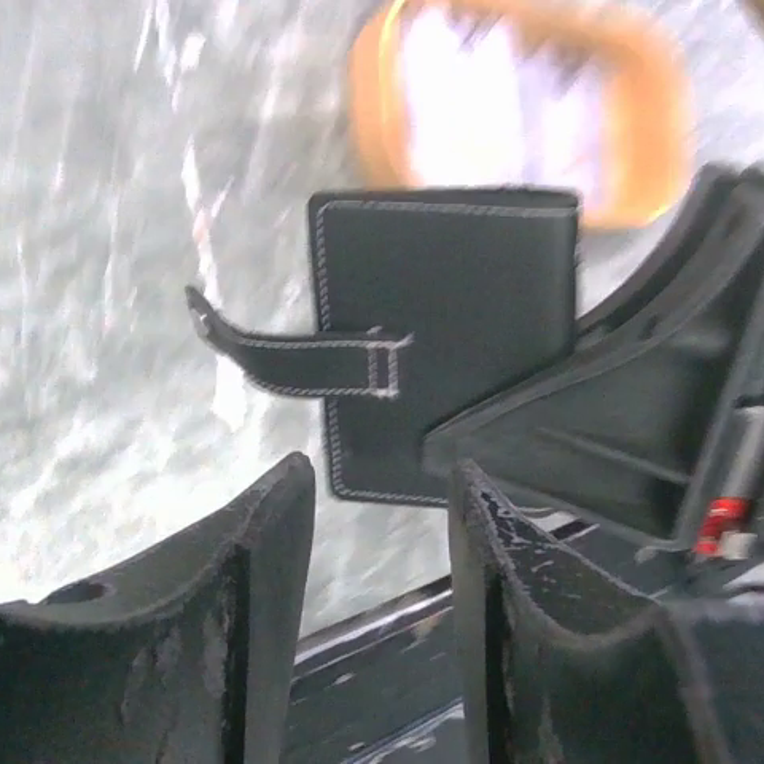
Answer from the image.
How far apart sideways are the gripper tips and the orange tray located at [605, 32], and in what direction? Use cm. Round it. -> It's 11 cm right.
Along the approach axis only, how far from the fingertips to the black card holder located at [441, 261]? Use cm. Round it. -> It's 7 cm.
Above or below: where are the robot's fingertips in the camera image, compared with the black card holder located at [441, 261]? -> The robot's fingertips appear below the black card holder located at [441, 261] in the camera image.
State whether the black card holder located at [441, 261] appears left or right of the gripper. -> Looks like right.
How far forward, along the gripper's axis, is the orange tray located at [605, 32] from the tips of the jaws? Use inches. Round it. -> Estimated 12 in.
